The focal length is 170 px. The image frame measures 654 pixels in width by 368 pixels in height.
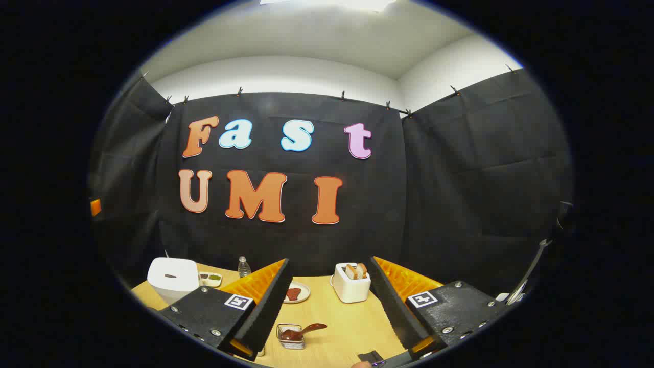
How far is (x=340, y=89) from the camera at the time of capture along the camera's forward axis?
1.440 metres

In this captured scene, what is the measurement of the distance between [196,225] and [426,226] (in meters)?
1.408

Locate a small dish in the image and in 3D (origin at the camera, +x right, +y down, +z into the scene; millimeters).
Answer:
(209, 279), at (-620, 537, 533)

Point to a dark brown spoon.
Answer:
(309,328)

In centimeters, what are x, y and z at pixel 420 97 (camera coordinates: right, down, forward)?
(102.3, -114.9, 135.3)

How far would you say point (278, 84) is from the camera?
1.113 m

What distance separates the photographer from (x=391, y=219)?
0.990 m

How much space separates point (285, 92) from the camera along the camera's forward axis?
0.950 metres

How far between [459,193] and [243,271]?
1.130 meters

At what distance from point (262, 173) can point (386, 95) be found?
174.1 centimetres

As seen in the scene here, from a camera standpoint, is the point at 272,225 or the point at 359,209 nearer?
the point at 272,225

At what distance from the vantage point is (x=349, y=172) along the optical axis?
0.967 m

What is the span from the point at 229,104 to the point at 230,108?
0.051 m

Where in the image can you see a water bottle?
(244, 266)

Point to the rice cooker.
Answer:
(172,278)

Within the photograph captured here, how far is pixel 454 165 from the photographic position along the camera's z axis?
70.1 cm

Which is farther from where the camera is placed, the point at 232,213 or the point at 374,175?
the point at 374,175

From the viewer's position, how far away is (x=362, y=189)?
0.975 metres

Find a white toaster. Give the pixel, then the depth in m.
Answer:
(351, 283), 0.515 m

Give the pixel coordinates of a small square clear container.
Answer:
[291, 337]

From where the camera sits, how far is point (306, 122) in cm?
94.2

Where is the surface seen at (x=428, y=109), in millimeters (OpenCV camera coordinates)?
(715, -642, 878)

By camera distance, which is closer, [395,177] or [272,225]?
[272,225]
